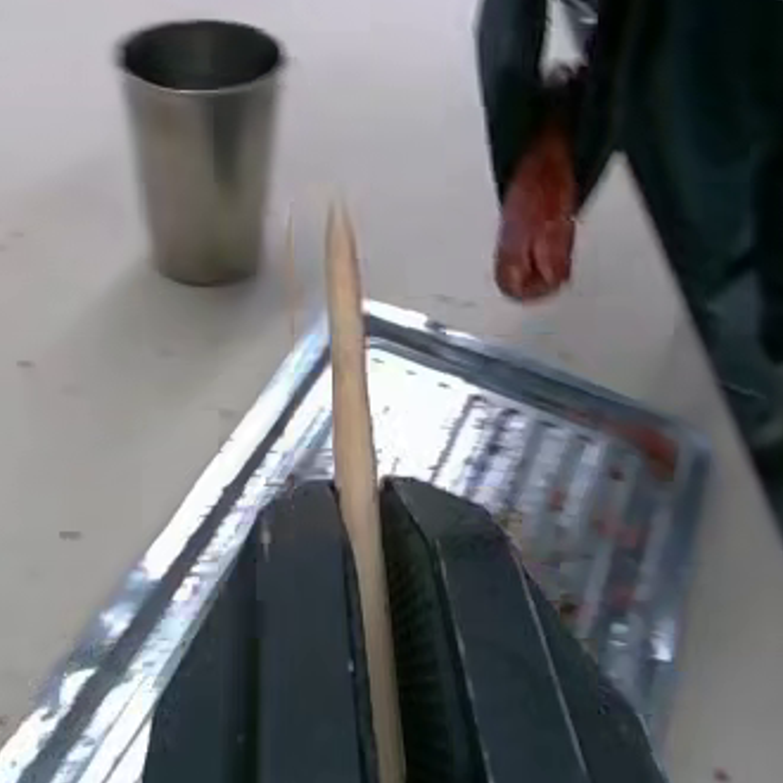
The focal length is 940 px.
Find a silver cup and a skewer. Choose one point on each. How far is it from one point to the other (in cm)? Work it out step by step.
Silver cup: at (202, 153), depth ≈ 31.6 cm
Skewer: at (352, 402), depth ≈ 11.4 cm
Gap across the image ≈ 10.1 cm
Depth gap = 31.6 − 11.4 = 20.2 cm
Total distance = √(gap across the image² + depth gap²) = √(10.1² + 20.2²) = 22.6 cm
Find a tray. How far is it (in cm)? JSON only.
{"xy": [615, 570], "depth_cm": 24.8}
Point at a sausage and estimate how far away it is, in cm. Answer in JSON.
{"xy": [537, 212], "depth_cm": 23.8}
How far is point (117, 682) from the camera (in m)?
0.22
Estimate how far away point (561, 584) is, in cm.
24.5
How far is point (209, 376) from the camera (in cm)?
31.5
